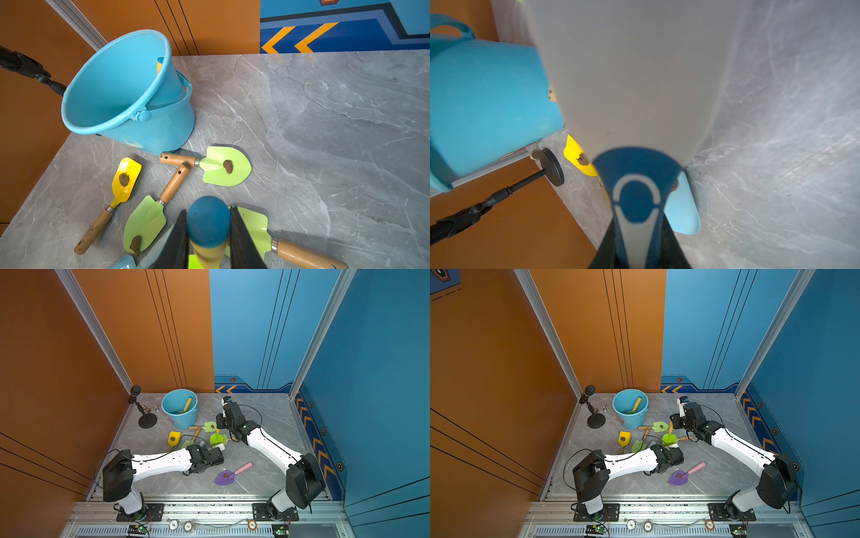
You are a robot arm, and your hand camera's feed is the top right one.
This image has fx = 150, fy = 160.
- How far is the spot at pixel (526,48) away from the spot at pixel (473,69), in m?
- 0.092 m
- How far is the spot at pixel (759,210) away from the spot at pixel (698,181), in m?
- 0.054 m
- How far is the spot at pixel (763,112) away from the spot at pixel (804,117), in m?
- 0.021 m
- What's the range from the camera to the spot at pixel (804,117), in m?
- 0.099 m
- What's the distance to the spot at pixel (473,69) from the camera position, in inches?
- 7.3 in
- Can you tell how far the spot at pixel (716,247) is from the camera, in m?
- 0.177 m
